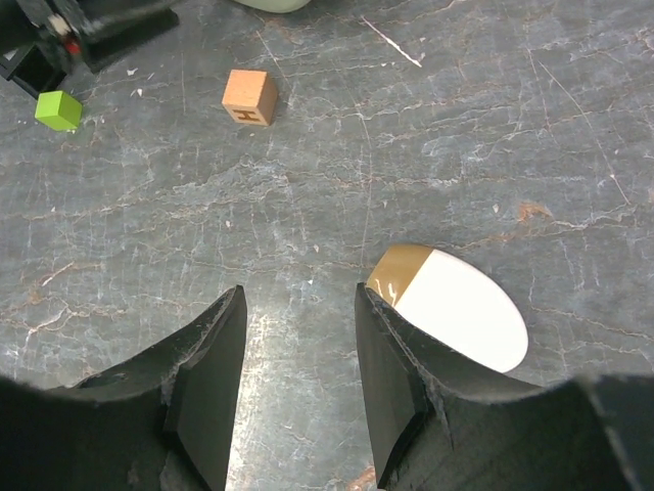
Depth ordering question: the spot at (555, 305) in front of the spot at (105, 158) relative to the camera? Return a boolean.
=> True
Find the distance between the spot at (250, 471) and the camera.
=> Roughly 288 mm.
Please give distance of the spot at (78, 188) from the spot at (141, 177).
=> Roughly 63 mm.
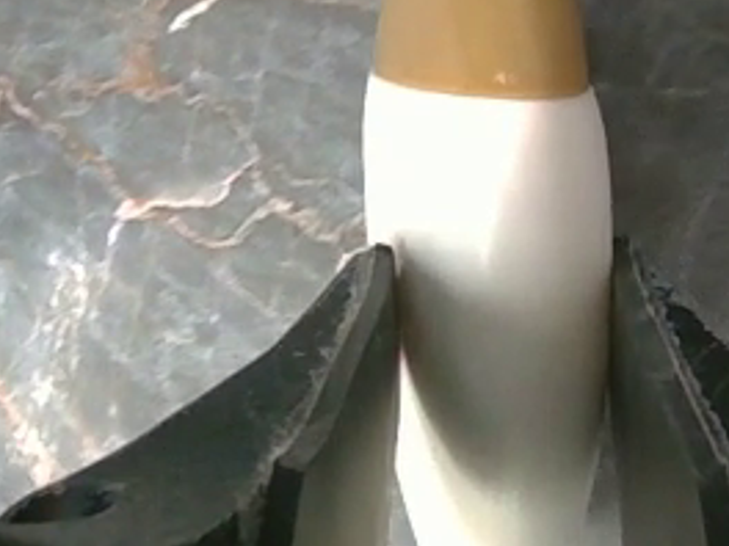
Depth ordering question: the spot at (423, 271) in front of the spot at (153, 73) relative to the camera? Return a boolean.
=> True
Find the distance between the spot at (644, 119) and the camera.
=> Roughly 165 mm.
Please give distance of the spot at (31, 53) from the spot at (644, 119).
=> Roughly 147 mm.
